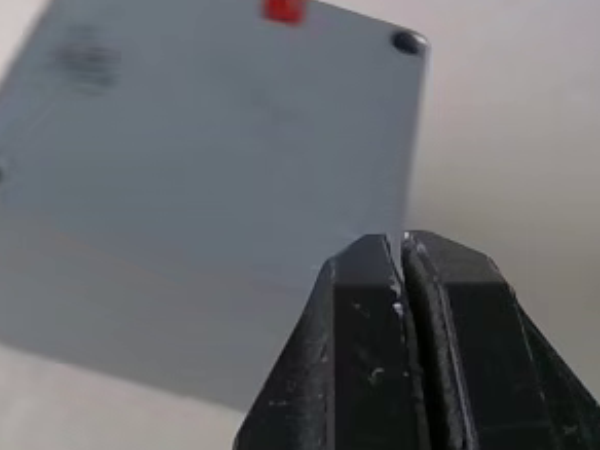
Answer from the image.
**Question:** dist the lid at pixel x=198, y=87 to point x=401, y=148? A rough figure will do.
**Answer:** ~41mm

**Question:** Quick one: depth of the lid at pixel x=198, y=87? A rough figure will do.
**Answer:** ~158mm

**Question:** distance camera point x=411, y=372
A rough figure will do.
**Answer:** ~68mm

